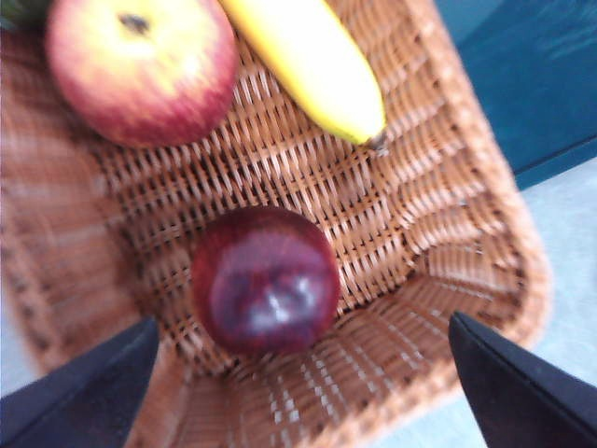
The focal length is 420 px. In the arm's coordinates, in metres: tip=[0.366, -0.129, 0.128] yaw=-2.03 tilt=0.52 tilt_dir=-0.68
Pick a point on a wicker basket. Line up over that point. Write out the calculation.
Wicker basket: at (439, 234)
Spot straight below the gripper: (297, 318)
Gap right in the picture ≈ 0.074 m
Gap up in the picture ≈ 0.036 m
Picture right, in the arm's axes = (cos(yaw), sin(yaw)) = (cos(-2.03), sin(-2.03)) = (-0.443, -0.896)
Picture up, in the arm's axes = (-sin(yaw), cos(yaw)) = (0.896, -0.443)
Move = gap right × picture right + gap up × picture up = 0.074 × (-0.443, -0.896) + 0.036 × (0.896, -0.443) = (-0.001, -0.082) m
Goal = tip + move = (0.366, -0.129) + (-0.001, -0.082) = (0.365, -0.211) m
Length of the move = √((-0.001)² + (-0.082)²) = 0.082 m
Lined up before moving (within 0.02 m)? 0.082 ≥ 0.02, so no
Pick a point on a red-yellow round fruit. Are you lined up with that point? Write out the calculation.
Red-yellow round fruit: at (140, 70)
Spot straight below the gripper: (297, 318)
Gap right in the picture ≈ -0.056 m
Gap up in the picture ≈ 0.087 m
Picture right, in the arm's axes = (cos(yaw), sin(yaw)) = (cos(-2.03), sin(-2.03)) = (-0.443, -0.896)
Picture up, in the arm's axes = (-sin(yaw), cos(yaw)) = (0.896, -0.443)
Move = gap right × picture right + gap up × picture up = -0.056 × (-0.443, -0.896) + 0.087 × (0.896, -0.443) = (0.103, 0.012) m
Goal = tip + move = (0.366, -0.129) + (0.103, 0.012) = (0.469, -0.117) m
Length of the move = √(0.103² + 0.012²) = 0.104 m
Lined up (within 0.02 m)? 0.104 ≥ 0.02, so no
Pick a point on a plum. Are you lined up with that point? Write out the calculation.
Plum: at (266, 279)
Spot straight below the gripper: (297, 318)
Gap right in the picture ≈ -0.012 m
Gap up in the picture ≈ 0.014 m
Picture right, in the arm's axes = (cos(yaw), sin(yaw)) = (cos(-2.03), sin(-2.03)) = (-0.443, -0.896)
Picture up, in the arm's axes = (-sin(yaw), cos(yaw)) = (0.896, -0.443)
Move = gap right × picture right + gap up × picture up = -0.012 × (-0.443, -0.896) + 0.014 × (0.896, -0.443) = (0.018, 0.005) m
Goal = tip + move = (0.366, -0.129) + (0.018, 0.005) = (0.384, -0.124) m
Length of the move = √(0.018² + 0.005²) = 0.019 m
Lined up (within 0.02 m)? 0.019 < 0.02, so yes
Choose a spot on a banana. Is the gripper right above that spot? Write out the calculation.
Banana: at (313, 64)
Spot straight below the gripper: (297, 318)
Gap right in the picture ≈ 0.009 m
Gap up in the picture ≈ 0.107 m
Picture right, in the arm's axes = (cos(yaw), sin(yaw)) = (cos(-2.03), sin(-2.03)) = (-0.443, -0.896)
Picture up, in the arm's axes = (-sin(yaw), cos(yaw)) = (0.896, -0.443)
Move = gap right × picture right + gap up × picture up = 0.009 × (-0.443, -0.896) + 0.107 × (0.896, -0.443) = (0.092, -0.055) m
Goal = tip + move = (0.366, -0.129) + (0.092, -0.055) = (0.458, -0.184) m
Length of the move = √(0.092² + (-0.055)²) = 0.107 m
Lined up (within 0.02 m)? 0.107 ≥ 0.02, so no
